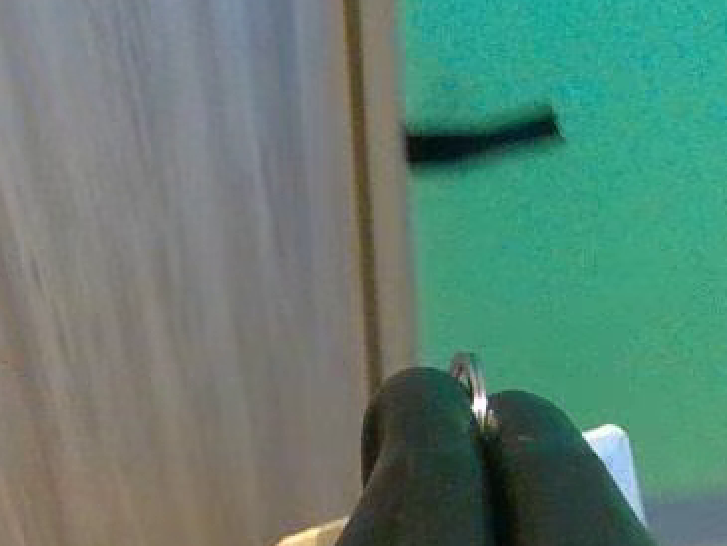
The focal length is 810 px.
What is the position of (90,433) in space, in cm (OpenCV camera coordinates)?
(-18.5, 10.9, 55.5)

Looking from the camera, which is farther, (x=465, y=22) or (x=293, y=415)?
(x=293, y=415)

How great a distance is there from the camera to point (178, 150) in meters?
0.506

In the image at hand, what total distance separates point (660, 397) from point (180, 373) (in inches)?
12.35

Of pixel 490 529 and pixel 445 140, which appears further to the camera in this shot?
pixel 445 140

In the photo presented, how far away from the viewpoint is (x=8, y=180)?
498 millimetres

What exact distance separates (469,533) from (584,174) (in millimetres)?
310

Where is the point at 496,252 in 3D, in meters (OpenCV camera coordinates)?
(0.060, -0.009, 0.363)

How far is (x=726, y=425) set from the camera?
15.66 inches

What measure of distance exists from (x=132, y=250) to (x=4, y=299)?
85 mm

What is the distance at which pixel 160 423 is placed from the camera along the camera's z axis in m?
0.560

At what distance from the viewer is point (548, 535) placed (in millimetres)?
64

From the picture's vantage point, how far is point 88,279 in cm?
52.2

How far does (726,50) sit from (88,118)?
34.9 centimetres

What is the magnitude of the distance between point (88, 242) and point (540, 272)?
11.47 inches

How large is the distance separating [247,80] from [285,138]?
0.040 m

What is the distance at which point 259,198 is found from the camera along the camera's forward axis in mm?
520

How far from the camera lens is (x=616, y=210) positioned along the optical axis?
36.1 centimetres

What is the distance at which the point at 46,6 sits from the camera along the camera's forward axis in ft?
1.555

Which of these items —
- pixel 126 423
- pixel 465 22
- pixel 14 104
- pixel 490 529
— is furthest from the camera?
pixel 126 423

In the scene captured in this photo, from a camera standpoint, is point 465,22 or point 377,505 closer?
point 377,505

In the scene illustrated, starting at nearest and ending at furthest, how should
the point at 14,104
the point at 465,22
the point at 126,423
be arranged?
the point at 465,22 < the point at 14,104 < the point at 126,423

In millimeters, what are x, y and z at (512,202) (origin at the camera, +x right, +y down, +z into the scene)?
(66, -31, 356)
